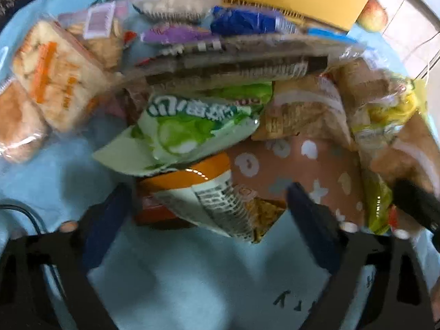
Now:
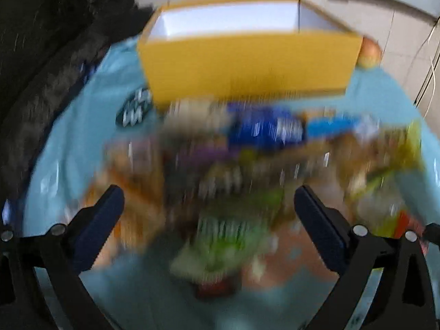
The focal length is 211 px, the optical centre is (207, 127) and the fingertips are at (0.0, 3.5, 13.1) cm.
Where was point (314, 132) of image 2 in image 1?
[316, 33]
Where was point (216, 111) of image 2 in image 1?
out of view
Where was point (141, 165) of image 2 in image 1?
[97, 30]
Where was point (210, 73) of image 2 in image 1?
out of view
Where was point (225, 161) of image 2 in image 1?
[204, 38]
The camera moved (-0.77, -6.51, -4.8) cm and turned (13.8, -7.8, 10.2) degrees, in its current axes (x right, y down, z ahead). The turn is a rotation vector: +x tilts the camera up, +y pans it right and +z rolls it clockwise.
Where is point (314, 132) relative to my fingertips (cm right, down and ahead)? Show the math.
In image 1: (316, 33)
Lens distortion: too large to triangulate
Depth ≈ 20.1 cm
Right of the camera ≈ 11.3 cm
Down from the camera ≈ 0.6 cm
From the fingertips = (right, down, depth) − fingertips = (11.3, 0.6, 20.1) − (0.0, 3.5, 13.1) = (11.3, -2.9, 7.0) cm
Would the fingertips close on that exact spot? no
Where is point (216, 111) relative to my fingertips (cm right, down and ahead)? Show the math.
In image 1: out of view, so can't triangulate
Depth ≈ 23.8 cm
Right of the camera = (x − centre x) × depth ÷ focal length = (216 − 207) × 23.8 ÷ 211 = 1.0 cm
Down from the camera = (y − centre y) × depth ÷ focal length = (111 − 127) × 23.8 ÷ 211 = -1.8 cm
From the fingertips = (right, down, depth) − fingertips = (1.0, -1.8, 23.8) − (0.0, 3.5, 13.1) = (1.0, -5.3, 10.7) cm
Would the fingertips close on that exact spot? no
